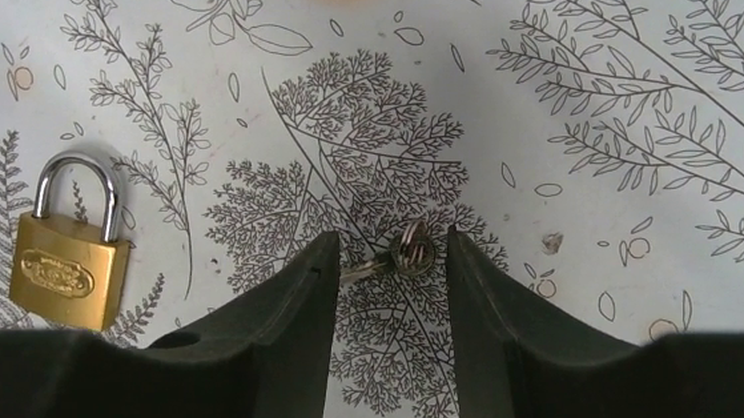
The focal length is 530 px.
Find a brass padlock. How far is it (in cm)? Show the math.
Pixel: (69, 262)
Edge pixels: (17, 229), (128, 248)
Size in the image = √((128 - 17)² + (248 - 229)²) = 113 px
Real size ≈ 3.7 cm
Distance = focal length × real size / size in the image = 530 × 3.7 / 113 = 17.4 cm
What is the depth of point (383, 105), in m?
0.155
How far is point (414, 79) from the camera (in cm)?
15.3
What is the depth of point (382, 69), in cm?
15.4
